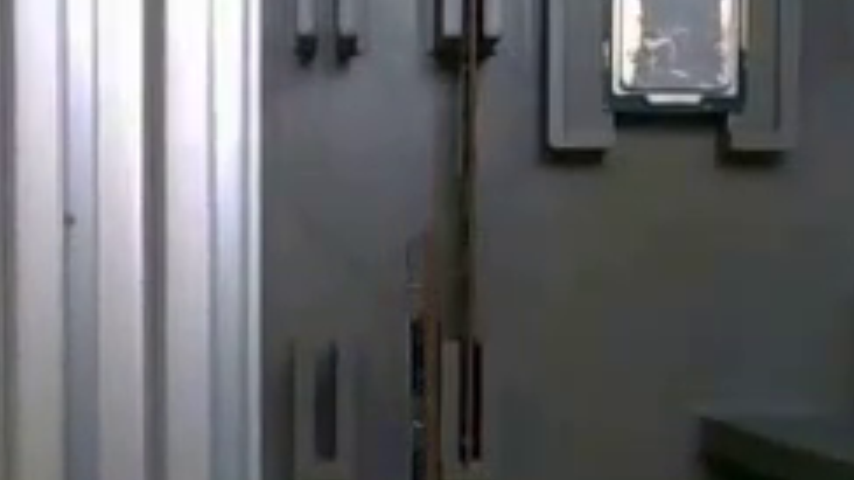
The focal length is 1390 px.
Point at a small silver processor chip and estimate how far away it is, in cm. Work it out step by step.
Pixel: (677, 15)
Endpoints: (610, 38), (743, 38)
Span in pixels = 743 − 610 = 133 px
True span ≈ 3.4 cm
Depth = focal length × true span / span in pixels = 1390 × 3.4 / 133 = 35.5 cm
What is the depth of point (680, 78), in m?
0.348
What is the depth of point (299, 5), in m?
0.343
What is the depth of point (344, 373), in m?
0.344
